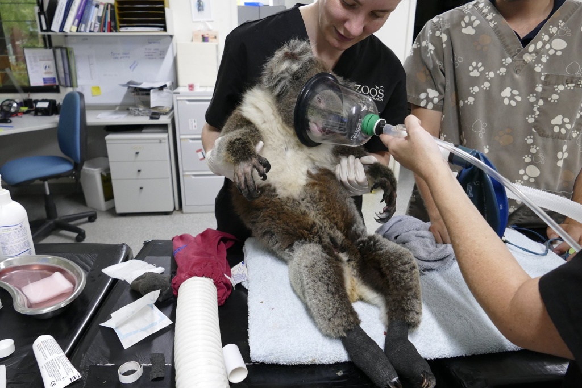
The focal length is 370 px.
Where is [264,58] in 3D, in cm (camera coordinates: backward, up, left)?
(-145, 53, 11)

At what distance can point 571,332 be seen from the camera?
0.64 metres

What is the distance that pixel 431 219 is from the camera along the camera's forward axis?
153cm

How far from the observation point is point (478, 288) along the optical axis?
0.83 meters

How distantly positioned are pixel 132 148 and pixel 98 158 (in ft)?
3.07

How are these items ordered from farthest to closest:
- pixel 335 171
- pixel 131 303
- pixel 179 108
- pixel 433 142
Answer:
pixel 179 108, pixel 335 171, pixel 131 303, pixel 433 142

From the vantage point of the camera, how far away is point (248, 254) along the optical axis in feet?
4.71

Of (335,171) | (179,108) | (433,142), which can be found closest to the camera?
(433,142)

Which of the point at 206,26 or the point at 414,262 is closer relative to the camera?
the point at 414,262

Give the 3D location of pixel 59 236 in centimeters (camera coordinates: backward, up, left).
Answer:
(-385, -44, 240)

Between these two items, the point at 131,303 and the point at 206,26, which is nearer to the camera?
the point at 131,303

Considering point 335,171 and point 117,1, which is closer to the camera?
point 335,171

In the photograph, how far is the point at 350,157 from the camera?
4.82 feet

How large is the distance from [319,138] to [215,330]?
2.33ft

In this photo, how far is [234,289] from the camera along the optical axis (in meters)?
1.30

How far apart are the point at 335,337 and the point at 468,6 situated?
1500 millimetres

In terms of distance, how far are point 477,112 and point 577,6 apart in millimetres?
548

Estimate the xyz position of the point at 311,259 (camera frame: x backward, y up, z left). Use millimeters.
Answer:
(-1225, -218, -68)

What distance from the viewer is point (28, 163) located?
3.59 m

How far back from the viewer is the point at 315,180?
143cm

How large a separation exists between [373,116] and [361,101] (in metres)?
0.10

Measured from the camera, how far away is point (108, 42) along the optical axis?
14.5 feet

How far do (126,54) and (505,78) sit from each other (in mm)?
4291
